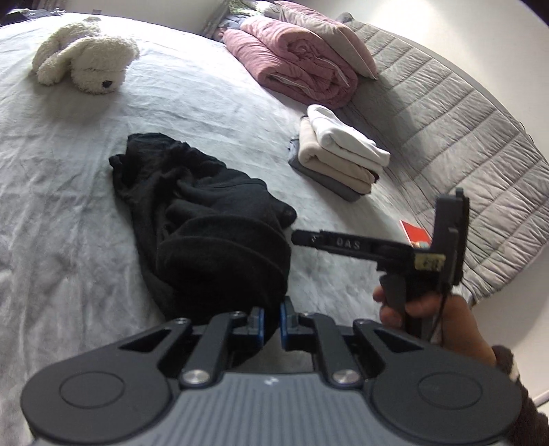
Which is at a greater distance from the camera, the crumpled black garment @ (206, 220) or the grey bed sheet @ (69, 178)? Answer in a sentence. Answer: The grey bed sheet is more distant.
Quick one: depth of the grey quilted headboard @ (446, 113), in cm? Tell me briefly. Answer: Somewhere near 79.1 cm.
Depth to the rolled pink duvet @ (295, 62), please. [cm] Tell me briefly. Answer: Depth: 86.8 cm.
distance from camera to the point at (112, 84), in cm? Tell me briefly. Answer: Somewhere near 34.6 cm.
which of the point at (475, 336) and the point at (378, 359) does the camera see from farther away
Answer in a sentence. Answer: The point at (475, 336) is the more distant one.
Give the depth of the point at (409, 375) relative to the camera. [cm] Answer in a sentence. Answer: The camera is 5.7 cm from the point at (409, 375).
